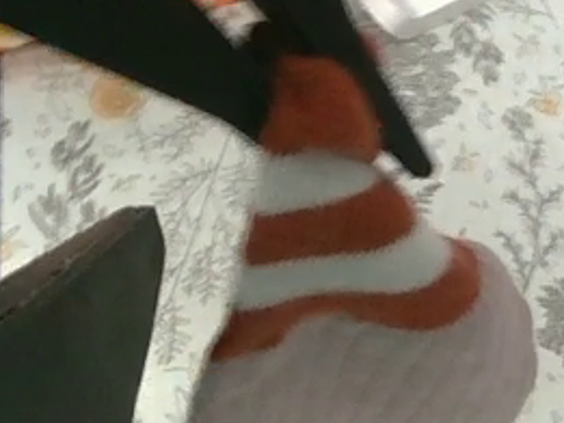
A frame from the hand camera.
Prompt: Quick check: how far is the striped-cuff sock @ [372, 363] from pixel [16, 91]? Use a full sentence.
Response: The straight-line distance between the striped-cuff sock @ [372, 363] and pixel [16, 91] is 412 millimeters.

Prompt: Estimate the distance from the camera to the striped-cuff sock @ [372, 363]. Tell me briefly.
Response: The striped-cuff sock @ [372, 363] sits 147 millimeters from the camera.

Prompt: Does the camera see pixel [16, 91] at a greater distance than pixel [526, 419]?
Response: yes

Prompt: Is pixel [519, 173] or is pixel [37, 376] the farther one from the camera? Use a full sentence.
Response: Of the pair pixel [519, 173] and pixel [37, 376], the one farther out is pixel [519, 173].

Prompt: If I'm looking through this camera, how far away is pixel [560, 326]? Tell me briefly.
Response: Pixel [560, 326] sits 455 millimeters from the camera.

